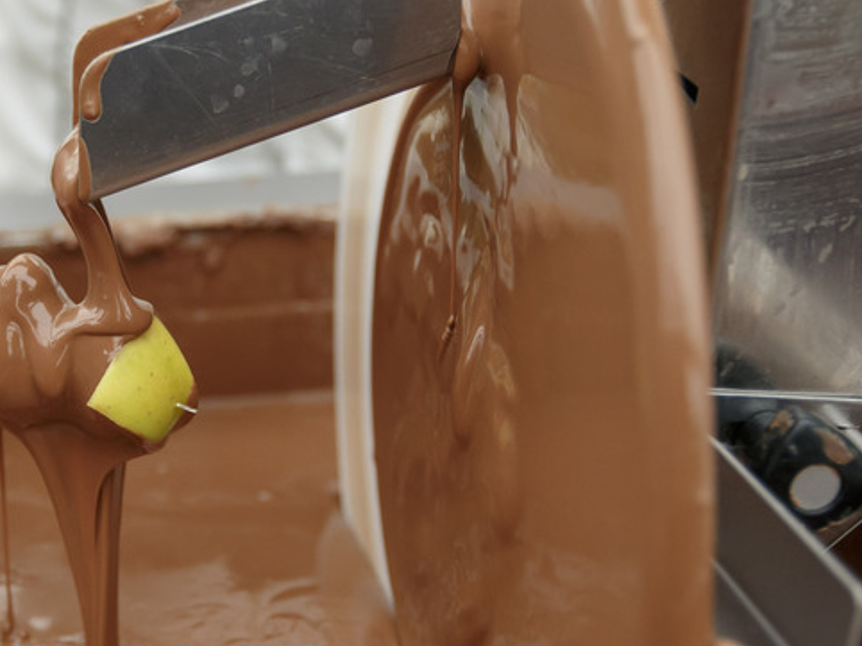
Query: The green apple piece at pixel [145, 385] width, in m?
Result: 0.027
